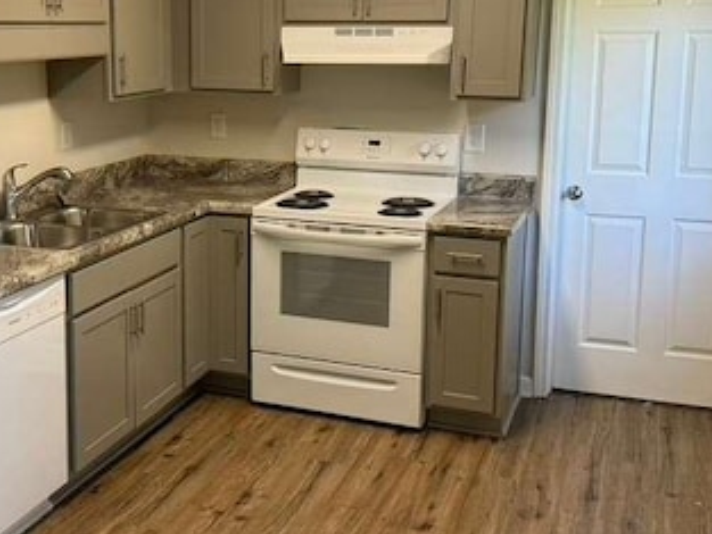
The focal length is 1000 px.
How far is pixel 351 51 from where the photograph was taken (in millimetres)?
4241

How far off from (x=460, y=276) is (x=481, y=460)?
0.71m

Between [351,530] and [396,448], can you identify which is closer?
[351,530]

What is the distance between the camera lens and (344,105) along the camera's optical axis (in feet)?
15.4

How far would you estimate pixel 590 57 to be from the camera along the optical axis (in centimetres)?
435

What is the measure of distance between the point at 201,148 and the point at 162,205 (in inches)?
32.0

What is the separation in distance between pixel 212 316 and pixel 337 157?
0.95 metres

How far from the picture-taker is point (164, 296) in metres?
3.97

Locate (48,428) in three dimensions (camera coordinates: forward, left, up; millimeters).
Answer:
(3233, 1009, -533)

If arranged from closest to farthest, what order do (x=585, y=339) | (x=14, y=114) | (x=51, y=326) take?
(x=51, y=326) → (x=14, y=114) → (x=585, y=339)

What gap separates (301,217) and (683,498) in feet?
5.72

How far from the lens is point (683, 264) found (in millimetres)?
4464

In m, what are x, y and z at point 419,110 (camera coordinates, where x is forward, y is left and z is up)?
(4.58, -0.28, 0.71)

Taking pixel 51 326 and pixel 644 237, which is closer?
pixel 51 326

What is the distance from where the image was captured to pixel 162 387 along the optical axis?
4.02 meters

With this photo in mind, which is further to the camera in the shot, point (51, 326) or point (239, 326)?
point (239, 326)

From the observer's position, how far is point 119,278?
3.60 m

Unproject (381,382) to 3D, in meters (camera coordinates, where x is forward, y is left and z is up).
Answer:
(4.21, -0.09, -0.47)

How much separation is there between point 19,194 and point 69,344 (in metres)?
0.83

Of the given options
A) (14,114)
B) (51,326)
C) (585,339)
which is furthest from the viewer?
(585,339)

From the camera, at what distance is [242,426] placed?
4208 mm

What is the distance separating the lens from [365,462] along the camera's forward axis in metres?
3.93

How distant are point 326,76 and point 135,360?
169cm
